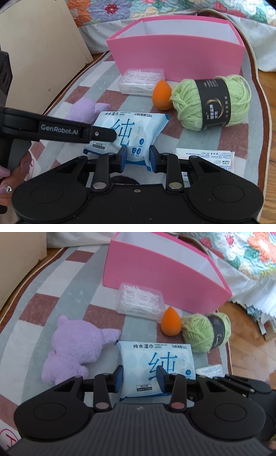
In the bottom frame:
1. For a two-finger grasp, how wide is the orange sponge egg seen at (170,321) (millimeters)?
38
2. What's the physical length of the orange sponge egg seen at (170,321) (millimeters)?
55
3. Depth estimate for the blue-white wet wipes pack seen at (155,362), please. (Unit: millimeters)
163
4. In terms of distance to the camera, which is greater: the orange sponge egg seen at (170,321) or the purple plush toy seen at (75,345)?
orange sponge egg
